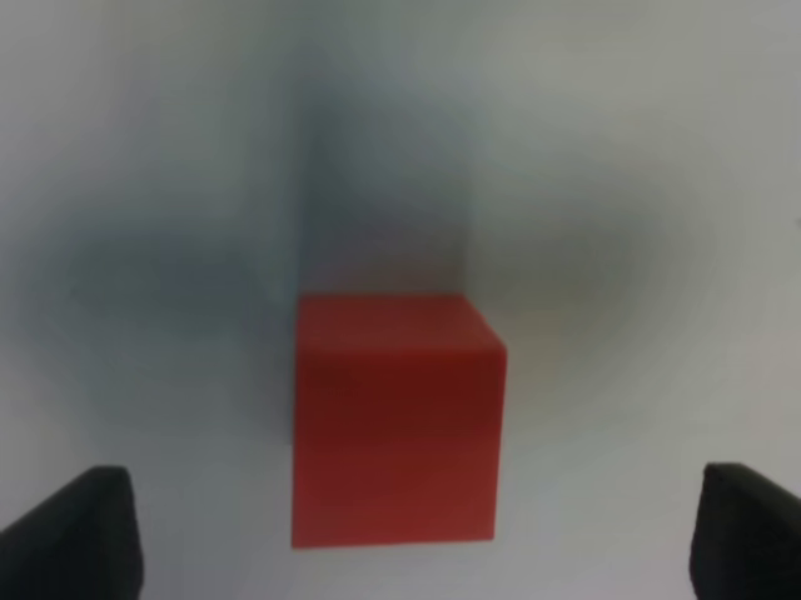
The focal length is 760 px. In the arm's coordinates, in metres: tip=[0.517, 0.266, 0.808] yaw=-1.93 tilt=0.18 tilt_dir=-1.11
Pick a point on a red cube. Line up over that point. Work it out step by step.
Red cube: pixel (394, 419)
Going straight down, the gripper lands at: (412, 438)
Offset right in the picture ≈ -0.004 m
Offset up in the picture ≈ 0.004 m
Picture right, in the arm's axes = (cos(yaw), sin(yaw)) = (cos(-1.93), sin(-1.93)) = (-0.352, -0.936)
Picture up, in the arm's axes = (-sin(yaw), cos(yaw)) = (0.936, -0.352)
Move = offset right × picture right + offset up × picture up = -0.004 × (-0.352, -0.936) + 0.004 × (0.936, -0.352) = (0.005, 0.002) m
New position = tip + move = (0.517, 0.266) + (0.005, 0.002) = (0.522, 0.268) m
Length of the move = √(0.005² + 0.002²) = 0.005 m
Lined up before the move (within 0.02 m)? 0.005 < 0.02, so yes
